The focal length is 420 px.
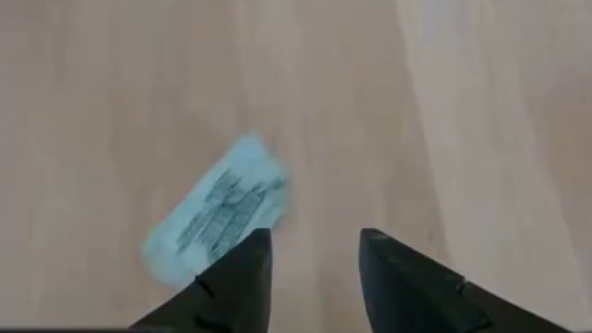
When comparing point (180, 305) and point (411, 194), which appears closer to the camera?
point (180, 305)

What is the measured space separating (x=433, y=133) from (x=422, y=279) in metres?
0.10

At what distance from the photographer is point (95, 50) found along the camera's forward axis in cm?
16.4

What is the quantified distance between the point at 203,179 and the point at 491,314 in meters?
0.11

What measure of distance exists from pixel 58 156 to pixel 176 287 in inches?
2.59

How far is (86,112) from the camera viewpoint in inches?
6.08

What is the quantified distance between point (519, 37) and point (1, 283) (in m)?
0.22

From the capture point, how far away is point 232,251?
89 mm

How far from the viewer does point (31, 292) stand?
0.13 m

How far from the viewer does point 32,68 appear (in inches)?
6.25

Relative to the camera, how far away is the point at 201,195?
0.15 metres

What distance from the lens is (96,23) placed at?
0.17 m

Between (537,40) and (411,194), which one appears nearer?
(411,194)

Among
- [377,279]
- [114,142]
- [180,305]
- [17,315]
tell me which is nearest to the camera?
[180,305]

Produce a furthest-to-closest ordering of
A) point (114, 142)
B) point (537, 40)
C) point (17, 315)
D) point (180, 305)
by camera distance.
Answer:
point (537, 40) > point (114, 142) > point (17, 315) > point (180, 305)

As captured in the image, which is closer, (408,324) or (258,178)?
(408,324)

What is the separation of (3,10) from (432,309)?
0.644 ft

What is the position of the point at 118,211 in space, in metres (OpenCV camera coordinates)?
(-0.063, 0.016, 0.143)

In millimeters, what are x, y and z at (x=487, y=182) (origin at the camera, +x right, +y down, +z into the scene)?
(71, 6, 159)

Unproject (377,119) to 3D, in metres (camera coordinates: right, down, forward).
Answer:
(0.031, -0.018, 0.164)

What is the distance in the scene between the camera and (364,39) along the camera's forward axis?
177 mm

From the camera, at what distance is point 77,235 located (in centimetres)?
13.9

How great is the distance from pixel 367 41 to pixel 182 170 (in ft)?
0.31
